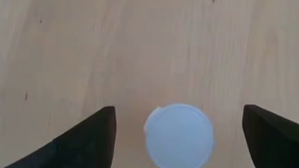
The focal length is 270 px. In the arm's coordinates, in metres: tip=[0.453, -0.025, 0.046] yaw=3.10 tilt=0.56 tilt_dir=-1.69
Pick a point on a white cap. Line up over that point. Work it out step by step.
White cap: at (178, 138)
Going straight down, the gripper lands at: (186, 120)
Error right in the image ≈ -0.005 m
Error up in the image ≈ -0.007 m
Image right, in the arm's axes = (cos(yaw), sin(yaw)) = (cos(3.10), sin(3.10)) = (-0.999, 0.042)
Image up, in the arm's axes = (-sin(yaw), cos(yaw)) = (-0.042, -0.999)
Move = error right × image right + error up × image up = -0.005 × (-0.999, 0.042) + (-0.007) × (-0.042, -0.999) = (0.005, 0.007) m
New position = tip + move = (0.453, -0.025) + (0.005, 0.007) = (0.458, -0.018) m
Length of the move = √(0.005² + 0.007²) = 0.009 m
Lined up before moving (within 0.02 m)? 0.009 < 0.02, so yes
